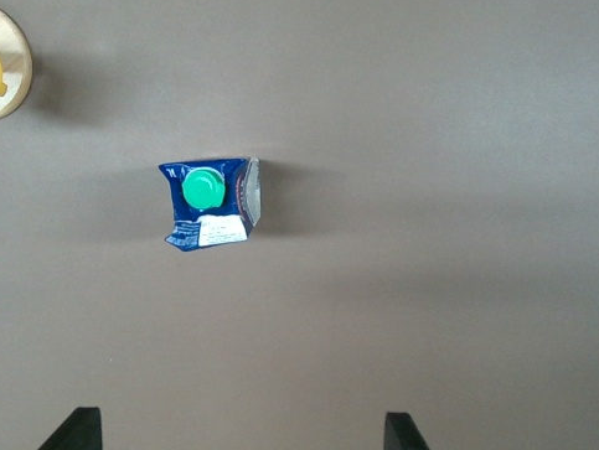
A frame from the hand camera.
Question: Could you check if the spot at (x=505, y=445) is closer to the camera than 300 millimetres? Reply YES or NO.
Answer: NO

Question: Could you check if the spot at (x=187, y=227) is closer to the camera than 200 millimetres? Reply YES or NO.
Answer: NO

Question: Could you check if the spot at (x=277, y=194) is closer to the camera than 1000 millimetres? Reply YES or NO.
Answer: YES

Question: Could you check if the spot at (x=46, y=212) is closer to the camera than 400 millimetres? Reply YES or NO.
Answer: NO

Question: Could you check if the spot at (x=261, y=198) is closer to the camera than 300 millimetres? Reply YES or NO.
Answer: NO

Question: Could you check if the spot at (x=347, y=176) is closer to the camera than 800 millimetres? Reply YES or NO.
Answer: YES

